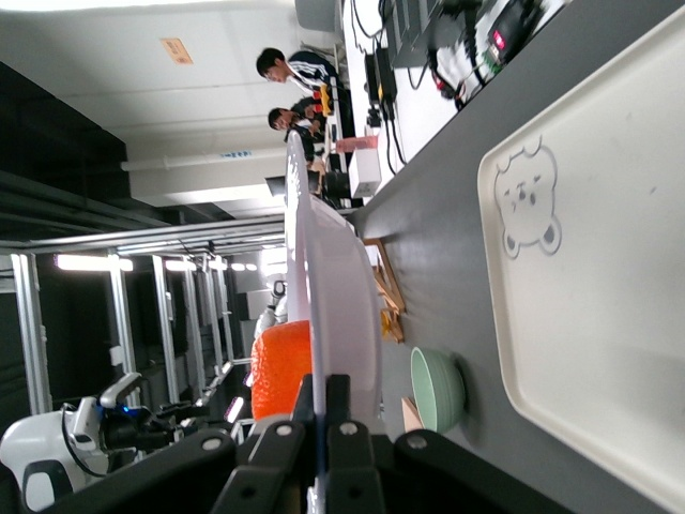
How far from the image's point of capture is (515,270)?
0.416 meters

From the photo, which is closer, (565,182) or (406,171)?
(565,182)

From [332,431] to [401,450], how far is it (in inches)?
0.82

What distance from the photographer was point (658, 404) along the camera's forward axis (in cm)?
25.3

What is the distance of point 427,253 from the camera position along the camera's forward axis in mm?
733

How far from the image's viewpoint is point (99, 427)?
2.476ft

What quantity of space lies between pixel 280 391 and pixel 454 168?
45.5 cm

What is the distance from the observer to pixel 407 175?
2.690ft

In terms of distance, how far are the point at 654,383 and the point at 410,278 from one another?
0.632 m

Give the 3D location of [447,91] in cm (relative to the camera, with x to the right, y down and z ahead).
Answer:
(12.8, -21.0, 52.0)

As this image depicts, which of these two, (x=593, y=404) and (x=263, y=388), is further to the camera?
(x=593, y=404)

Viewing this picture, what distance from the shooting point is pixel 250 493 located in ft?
0.283

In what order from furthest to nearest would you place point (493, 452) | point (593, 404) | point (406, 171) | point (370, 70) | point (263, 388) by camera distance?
point (370, 70)
point (406, 171)
point (493, 452)
point (593, 404)
point (263, 388)

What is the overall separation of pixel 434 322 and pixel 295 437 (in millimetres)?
650

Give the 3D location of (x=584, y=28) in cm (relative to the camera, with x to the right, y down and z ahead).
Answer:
(16.7, -16.1, 28.7)

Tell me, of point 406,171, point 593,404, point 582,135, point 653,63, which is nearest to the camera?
point 653,63

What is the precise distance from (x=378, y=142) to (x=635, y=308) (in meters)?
0.924

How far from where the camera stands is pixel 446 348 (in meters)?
0.675

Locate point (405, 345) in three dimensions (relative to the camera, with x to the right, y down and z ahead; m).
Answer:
(0.143, 0.210, 1.006)

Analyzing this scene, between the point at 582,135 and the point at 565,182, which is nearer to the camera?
the point at 582,135

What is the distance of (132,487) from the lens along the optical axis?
94mm

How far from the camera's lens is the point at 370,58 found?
92.1 centimetres

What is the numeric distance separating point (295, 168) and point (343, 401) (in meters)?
0.112
